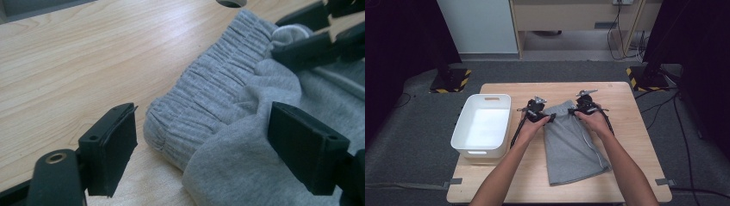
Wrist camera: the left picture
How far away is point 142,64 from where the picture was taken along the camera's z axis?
197mm

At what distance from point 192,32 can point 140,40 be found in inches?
2.51

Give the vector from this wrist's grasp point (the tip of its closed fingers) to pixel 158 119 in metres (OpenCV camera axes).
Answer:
(-0.025, 0.004, 0.009)

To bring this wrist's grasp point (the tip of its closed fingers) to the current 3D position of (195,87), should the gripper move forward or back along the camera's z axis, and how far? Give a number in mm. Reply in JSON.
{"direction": "forward", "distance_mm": 19}

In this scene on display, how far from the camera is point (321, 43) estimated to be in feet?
0.427

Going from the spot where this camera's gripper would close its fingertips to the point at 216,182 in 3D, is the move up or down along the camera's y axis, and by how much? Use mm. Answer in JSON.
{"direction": "down", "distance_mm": 32}

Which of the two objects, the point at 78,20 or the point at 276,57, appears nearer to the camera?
the point at 276,57

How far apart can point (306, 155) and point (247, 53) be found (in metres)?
0.106

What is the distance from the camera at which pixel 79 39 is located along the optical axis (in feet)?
0.697

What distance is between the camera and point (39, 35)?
0.212 meters

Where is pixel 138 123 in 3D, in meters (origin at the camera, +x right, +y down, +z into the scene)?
(-0.039, 0.018, 0.161)

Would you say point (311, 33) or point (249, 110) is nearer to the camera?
point (249, 110)

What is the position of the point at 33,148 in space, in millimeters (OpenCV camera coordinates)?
(-117, 35, 144)

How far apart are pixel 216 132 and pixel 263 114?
25mm

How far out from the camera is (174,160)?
0.420ft

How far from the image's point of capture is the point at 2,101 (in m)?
0.164

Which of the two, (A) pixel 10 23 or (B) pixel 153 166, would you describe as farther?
(A) pixel 10 23

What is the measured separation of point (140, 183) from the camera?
135 mm

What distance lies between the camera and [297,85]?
0.396ft

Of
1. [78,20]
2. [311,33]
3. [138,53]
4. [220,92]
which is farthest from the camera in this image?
[78,20]

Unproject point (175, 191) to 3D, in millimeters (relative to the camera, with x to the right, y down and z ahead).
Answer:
(-6, 64, 134)

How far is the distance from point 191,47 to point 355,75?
0.489 feet

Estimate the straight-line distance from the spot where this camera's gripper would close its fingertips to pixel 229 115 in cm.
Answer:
2.2

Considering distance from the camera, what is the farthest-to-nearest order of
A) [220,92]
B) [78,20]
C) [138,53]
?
[78,20]
[138,53]
[220,92]

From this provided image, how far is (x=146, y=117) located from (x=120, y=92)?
6.4cm

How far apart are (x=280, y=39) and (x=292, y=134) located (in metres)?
0.112

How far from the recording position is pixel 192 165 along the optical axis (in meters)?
0.094
